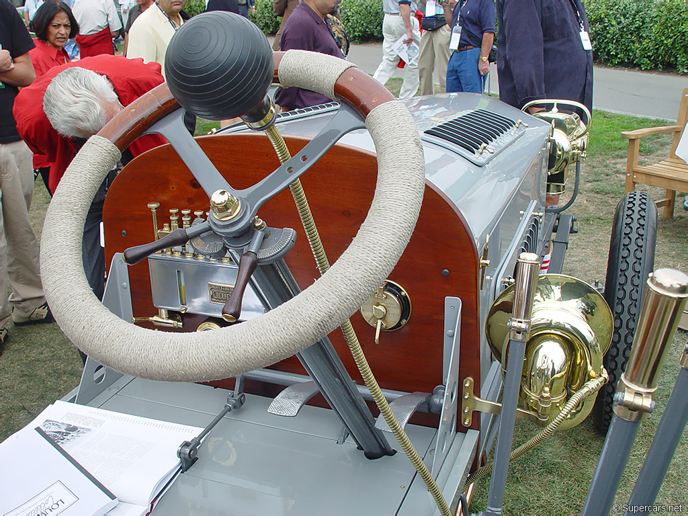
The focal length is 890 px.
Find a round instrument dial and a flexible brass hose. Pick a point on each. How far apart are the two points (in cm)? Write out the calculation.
Round instrument dial: at (388, 307), depth ~ 156.7 cm
Flexible brass hose: at (547, 429), depth ~ 140.2 cm
Difference across the image ~ 30.6 cm
Depth difference = 156.7 - 140.2 = 16.5 cm
Straight-line distance = sqrt(difference across the image**2 + depth difference**2) = sqrt(30.6**2 + 16.5**2) = 34.8 cm
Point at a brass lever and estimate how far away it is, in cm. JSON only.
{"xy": [239, 287], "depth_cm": 110.7}
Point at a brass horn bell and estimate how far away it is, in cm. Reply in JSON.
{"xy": [555, 344], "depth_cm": 150.3}
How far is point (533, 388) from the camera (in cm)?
151.7
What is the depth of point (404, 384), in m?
1.629
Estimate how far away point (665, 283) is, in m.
1.008
